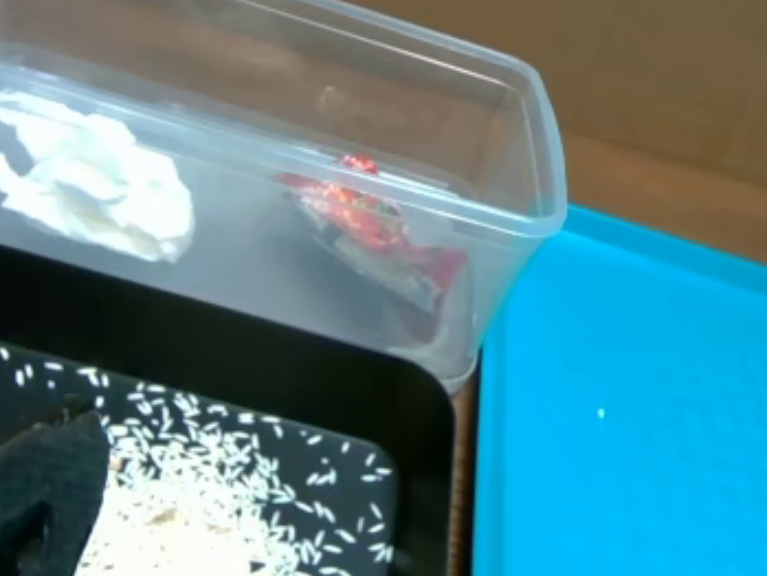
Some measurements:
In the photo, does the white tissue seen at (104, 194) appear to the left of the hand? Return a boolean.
true
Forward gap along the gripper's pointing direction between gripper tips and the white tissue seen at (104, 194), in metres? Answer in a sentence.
The axial distance from the jaws to the white tissue seen at (104, 194) is 0.174 m.
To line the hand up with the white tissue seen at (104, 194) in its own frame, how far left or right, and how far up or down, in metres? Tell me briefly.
Shift 0.134 m left and 0.052 m down.
